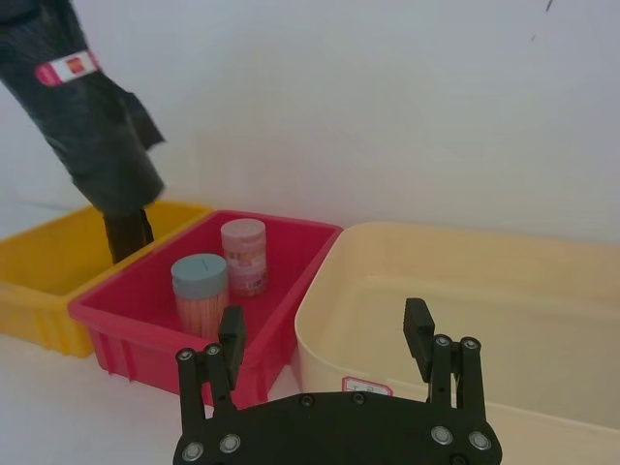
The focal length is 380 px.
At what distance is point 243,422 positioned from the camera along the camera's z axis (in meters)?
0.109

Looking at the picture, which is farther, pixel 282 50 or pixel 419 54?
pixel 282 50

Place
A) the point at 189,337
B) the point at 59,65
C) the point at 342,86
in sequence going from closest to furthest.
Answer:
the point at 59,65 → the point at 189,337 → the point at 342,86

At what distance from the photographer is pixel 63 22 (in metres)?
0.195

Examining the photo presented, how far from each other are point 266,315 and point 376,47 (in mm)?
308

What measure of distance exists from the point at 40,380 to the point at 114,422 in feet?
0.303

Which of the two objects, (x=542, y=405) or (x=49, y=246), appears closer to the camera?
(x=542, y=405)

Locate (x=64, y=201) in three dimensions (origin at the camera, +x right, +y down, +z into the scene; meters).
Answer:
(-0.443, -0.057, 0.675)

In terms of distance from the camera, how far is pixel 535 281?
417 millimetres

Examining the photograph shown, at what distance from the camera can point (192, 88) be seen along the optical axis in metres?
0.510

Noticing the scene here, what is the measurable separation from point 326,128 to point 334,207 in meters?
0.105

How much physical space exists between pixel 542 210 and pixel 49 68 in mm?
449

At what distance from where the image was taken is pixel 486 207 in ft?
1.428

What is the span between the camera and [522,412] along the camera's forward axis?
0.679ft

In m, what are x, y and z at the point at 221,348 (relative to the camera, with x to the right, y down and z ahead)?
(-0.036, 0.046, 0.150)

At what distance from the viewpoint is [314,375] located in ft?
0.834

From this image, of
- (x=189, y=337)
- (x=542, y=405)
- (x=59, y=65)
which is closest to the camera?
(x=59, y=65)

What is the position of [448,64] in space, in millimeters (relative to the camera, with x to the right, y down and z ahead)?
(137, -169, 379)

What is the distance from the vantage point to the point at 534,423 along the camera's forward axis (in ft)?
0.680

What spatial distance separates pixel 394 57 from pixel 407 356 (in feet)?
0.994

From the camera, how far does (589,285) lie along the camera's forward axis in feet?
1.317

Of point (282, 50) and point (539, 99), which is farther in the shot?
point (282, 50)

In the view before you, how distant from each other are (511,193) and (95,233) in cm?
52.6
